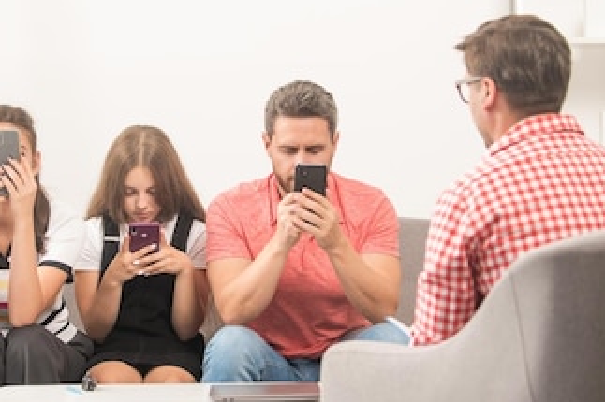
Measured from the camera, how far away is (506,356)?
1.91m

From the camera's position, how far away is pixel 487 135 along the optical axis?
7.73 feet

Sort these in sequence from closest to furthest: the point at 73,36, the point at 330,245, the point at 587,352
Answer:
the point at 587,352 < the point at 330,245 < the point at 73,36

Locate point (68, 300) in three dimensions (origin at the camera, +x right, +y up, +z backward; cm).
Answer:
(-69, -29, -413)

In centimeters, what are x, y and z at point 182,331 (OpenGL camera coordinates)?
(-31, -34, -363)

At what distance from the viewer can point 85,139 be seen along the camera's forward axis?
14.1ft

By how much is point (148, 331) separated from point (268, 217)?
46cm

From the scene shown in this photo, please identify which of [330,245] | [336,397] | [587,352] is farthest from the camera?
[330,245]

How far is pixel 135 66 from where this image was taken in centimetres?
432

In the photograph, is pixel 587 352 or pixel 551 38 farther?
pixel 551 38

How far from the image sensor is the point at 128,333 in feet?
11.9

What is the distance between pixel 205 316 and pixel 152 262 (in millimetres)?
246

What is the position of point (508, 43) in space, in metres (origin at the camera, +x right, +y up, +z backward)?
(0.33, 0.25, -2.30)

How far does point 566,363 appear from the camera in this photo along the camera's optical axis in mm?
1852

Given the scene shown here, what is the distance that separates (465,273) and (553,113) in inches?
12.6

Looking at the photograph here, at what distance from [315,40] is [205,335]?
0.98m

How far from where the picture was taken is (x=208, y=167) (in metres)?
4.30

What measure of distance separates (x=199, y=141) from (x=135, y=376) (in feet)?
3.40

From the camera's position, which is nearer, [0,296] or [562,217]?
[562,217]

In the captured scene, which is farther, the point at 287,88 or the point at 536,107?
the point at 287,88

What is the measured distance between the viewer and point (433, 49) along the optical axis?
4.36 m

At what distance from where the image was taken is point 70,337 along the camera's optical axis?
3611 millimetres

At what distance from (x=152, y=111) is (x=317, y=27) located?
0.57 m
